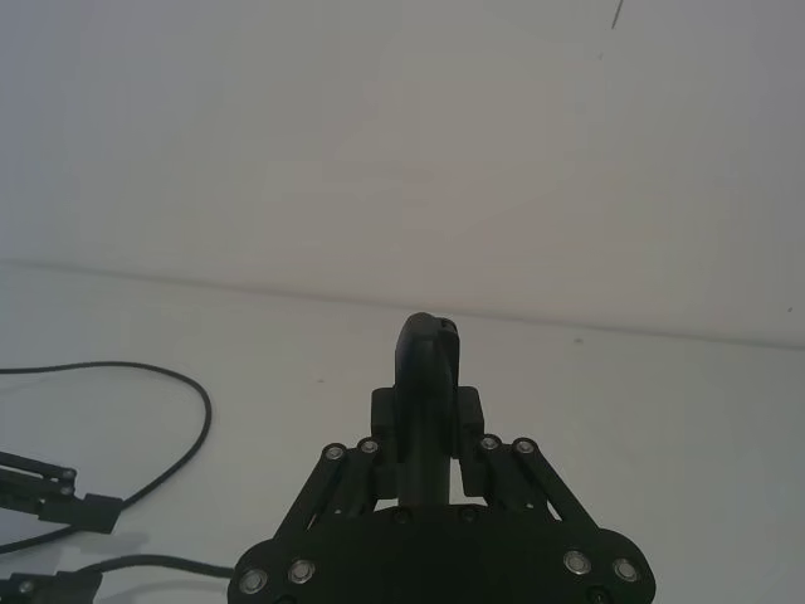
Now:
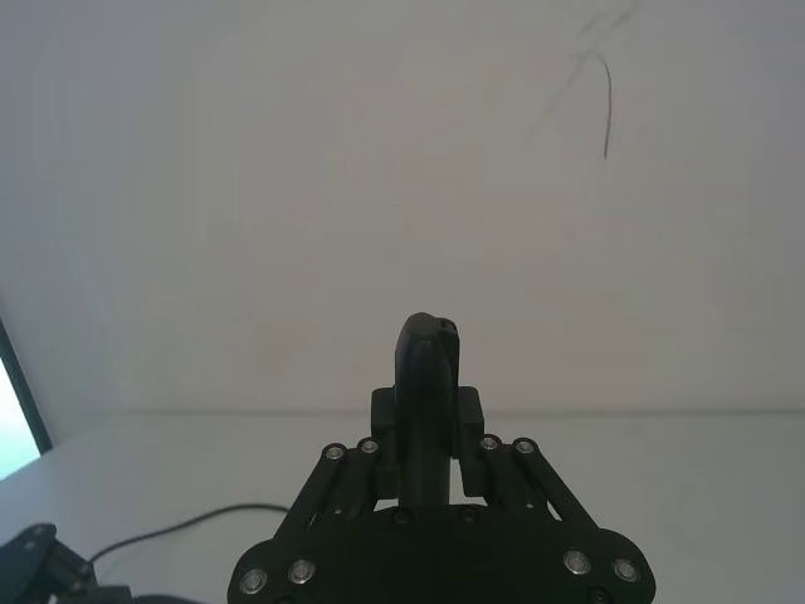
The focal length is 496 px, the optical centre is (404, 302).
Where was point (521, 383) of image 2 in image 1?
[470, 305]
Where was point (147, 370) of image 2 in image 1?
[38, 233]
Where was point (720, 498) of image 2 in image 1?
[661, 441]
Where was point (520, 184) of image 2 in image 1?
[512, 78]
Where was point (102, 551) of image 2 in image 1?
out of view
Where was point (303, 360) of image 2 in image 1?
[232, 247]
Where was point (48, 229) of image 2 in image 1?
out of view
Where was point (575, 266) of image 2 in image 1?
[552, 185]
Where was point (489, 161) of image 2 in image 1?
[484, 43]
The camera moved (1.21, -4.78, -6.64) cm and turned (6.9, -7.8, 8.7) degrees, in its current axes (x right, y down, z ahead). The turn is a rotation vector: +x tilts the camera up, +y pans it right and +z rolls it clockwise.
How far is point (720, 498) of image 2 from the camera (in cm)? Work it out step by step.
Same point in image 1: (661, 441)
Lens distortion: small
Without the rotation = (661, 441) rotated by (-6.9, 7.8, -8.7) degrees = (793, 472)
Parallax in x = 793 - 720 = 73 px
Pixels from centre = 793 - 404 = 389 px
Depth = (focal length * move right - pixels from centre * move ahead) / parallax = (496 * 1.21 - 389 * (-6.64)) / 73 = (600.16 - (-2582.96)) / 73 = 3183.12 / 73 = 43.6 cm
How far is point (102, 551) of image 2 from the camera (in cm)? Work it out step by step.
Same point in image 1: out of view, so can't triangulate
Estimated depth ~ 46.3 cm
